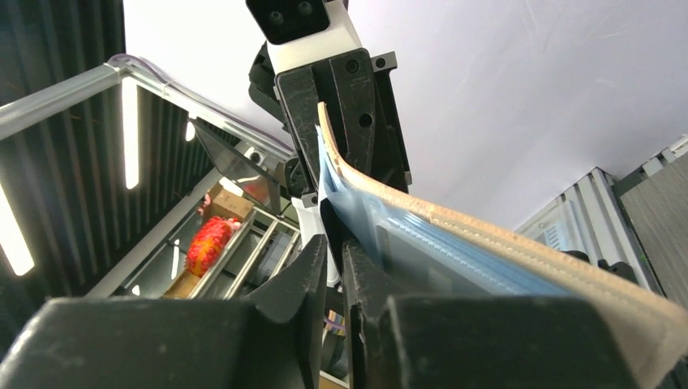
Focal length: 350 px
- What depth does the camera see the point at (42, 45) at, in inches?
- 75.7 in.
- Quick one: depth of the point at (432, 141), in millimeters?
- 673 mm.
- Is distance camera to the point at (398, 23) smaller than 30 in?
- Yes.
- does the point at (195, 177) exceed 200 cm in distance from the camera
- Yes.
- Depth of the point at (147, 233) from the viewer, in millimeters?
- 4008 mm.
